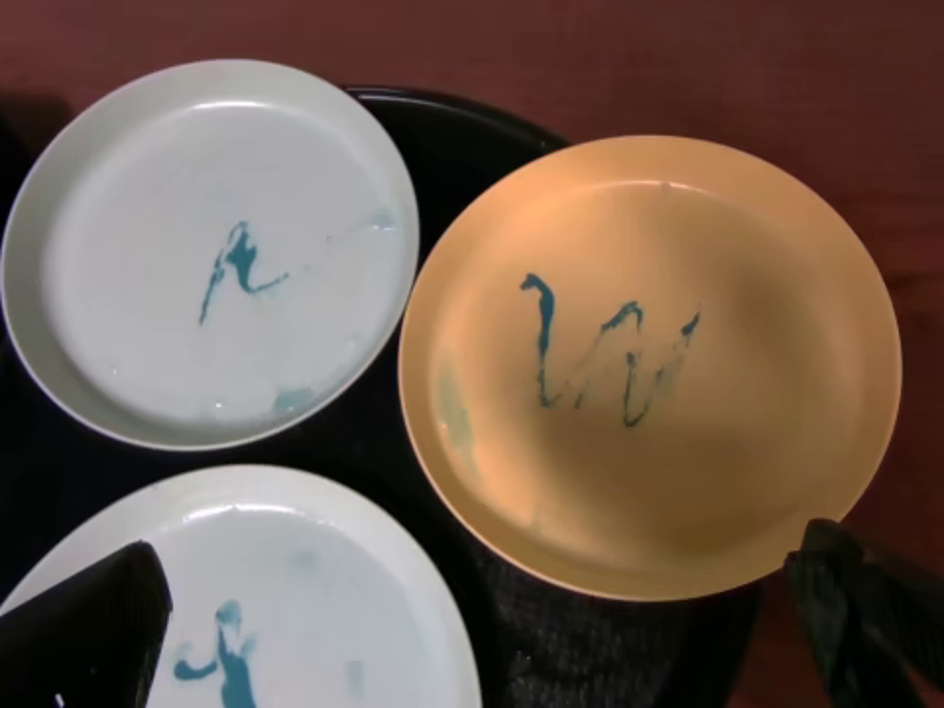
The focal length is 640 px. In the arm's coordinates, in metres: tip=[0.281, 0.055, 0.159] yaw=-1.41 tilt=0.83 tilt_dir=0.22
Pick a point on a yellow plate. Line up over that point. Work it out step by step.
Yellow plate: pixel (649, 354)
Going straight down, the gripper lands at: (488, 607)
Error right in the picture: about 0.067 m
Error up in the picture: about 0.095 m
Picture right, in the arm's axes = (cos(yaw), sin(yaw)) = (cos(-1.41), sin(-1.41)) = (0.160, -0.987)
Picture up, in the arm's axes = (-sin(yaw), cos(yaw)) = (0.987, 0.160)
Move = error right * picture right + error up * picture up = 0.067 * (0.160, -0.987) + 0.095 * (0.987, 0.160) = (0.104, -0.051) m
Target = tip + move = (0.281, 0.055) + (0.104, -0.051) = (0.385, 0.004) m
Length of the move = sqrt(0.104^2 + (-0.051)^2) = 0.116 m
Already lined up (within 0.02 m)? 0.116 >= 0.02, so no
